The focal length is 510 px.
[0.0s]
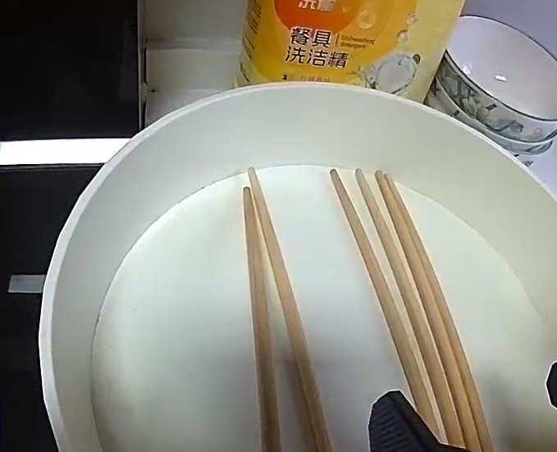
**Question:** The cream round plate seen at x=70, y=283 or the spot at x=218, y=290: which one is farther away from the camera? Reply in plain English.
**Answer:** Comparing the spot at x=218, y=290 and the cream round plate seen at x=70, y=283, the more distant object is the spot at x=218, y=290.

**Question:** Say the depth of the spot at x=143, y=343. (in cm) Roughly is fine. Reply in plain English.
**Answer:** The spot at x=143, y=343 is at a depth of 22 centimetres.

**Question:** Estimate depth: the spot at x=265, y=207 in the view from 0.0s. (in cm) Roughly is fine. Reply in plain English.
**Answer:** Along the camera's viewing axis, the spot at x=265, y=207 in the view from 0.0s is 29 centimetres out.

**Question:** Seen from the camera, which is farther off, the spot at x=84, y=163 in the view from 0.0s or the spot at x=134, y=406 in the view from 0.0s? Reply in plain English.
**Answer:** Of the two, the spot at x=84, y=163 in the view from 0.0s and the spot at x=134, y=406 in the view from 0.0s, the farther is the spot at x=84, y=163 in the view from 0.0s.

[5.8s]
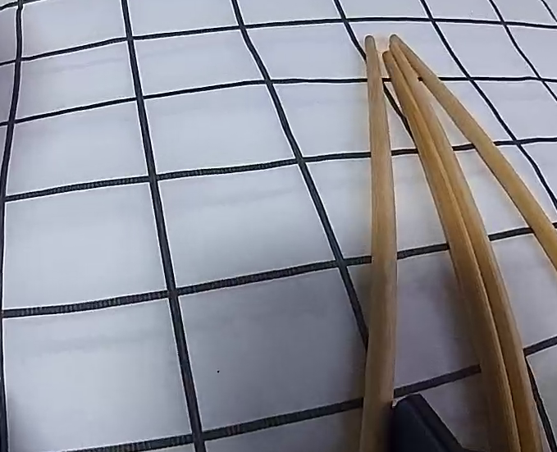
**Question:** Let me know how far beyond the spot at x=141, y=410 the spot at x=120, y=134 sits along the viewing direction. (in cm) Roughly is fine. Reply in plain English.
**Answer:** The front-to-back separation from the spot at x=141, y=410 back to the spot at x=120, y=134 is 5 centimetres.

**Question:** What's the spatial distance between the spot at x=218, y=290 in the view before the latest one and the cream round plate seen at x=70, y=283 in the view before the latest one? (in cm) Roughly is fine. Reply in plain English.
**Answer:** The actual distance between the spot at x=218, y=290 in the view before the latest one and the cream round plate seen at x=70, y=283 in the view before the latest one is close to 8 centimetres.

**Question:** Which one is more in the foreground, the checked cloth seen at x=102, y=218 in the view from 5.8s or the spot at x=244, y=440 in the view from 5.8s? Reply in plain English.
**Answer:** Between the checked cloth seen at x=102, y=218 in the view from 5.8s and the spot at x=244, y=440 in the view from 5.8s, the one closer to the camera is the spot at x=244, y=440 in the view from 5.8s.

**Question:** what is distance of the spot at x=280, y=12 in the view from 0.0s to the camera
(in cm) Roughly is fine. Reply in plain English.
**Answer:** The distance between the lens and the spot at x=280, y=12 in the view from 0.0s is 27 centimetres.

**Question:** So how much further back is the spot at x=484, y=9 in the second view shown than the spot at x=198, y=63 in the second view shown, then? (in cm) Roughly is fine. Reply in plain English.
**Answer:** The depth gap between the spot at x=198, y=63 in the second view shown and the farther spot at x=484, y=9 in the second view shown is 5 centimetres.

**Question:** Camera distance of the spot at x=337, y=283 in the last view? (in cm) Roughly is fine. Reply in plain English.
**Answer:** The range from the camera to the spot at x=337, y=283 in the last view is 14 centimetres.

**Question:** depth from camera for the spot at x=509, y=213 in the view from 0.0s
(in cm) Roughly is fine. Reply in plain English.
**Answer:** The spot at x=509, y=213 in the view from 0.0s is at a depth of 30 centimetres.

